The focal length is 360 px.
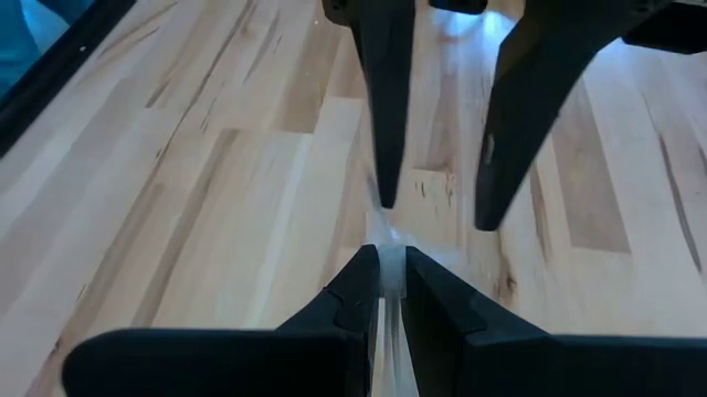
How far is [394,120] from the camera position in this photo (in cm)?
9.9

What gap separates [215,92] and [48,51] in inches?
7.36

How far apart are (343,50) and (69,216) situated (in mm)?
307

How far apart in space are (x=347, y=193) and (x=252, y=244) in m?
0.086

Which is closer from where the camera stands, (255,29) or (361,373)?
(361,373)

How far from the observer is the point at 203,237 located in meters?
0.278

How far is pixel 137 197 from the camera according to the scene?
29.8 cm

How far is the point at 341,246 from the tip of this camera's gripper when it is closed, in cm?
16.6

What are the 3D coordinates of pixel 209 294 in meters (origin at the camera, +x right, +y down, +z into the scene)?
(-0.105, 0.067, 0.253)

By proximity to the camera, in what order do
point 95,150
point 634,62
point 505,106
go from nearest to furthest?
point 505,106 → point 95,150 → point 634,62

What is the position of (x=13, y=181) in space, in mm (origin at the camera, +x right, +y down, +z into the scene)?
(-298, -18, 308)

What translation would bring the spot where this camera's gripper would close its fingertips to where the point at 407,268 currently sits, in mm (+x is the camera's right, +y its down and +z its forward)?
(3, -2, -19)

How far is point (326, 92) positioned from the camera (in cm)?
36.5

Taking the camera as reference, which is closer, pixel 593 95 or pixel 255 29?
pixel 593 95

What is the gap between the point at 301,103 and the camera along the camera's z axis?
0.357 m

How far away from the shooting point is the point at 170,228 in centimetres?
28.2

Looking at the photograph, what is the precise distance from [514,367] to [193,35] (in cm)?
48.3

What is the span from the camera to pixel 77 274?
26.2cm

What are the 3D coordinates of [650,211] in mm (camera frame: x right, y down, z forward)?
(238, 8, 287)

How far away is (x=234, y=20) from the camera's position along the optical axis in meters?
0.435

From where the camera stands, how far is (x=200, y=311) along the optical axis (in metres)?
0.247

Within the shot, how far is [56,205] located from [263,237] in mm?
180

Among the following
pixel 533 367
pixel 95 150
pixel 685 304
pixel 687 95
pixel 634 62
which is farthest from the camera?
pixel 634 62

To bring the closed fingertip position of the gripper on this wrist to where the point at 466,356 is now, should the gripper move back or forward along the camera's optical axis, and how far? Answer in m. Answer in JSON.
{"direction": "back", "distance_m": 0.054}

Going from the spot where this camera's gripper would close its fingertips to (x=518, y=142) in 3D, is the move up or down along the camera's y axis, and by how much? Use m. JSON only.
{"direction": "up", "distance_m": 0.035}

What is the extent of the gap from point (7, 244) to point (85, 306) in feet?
0.309

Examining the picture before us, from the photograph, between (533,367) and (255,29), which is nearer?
(533,367)
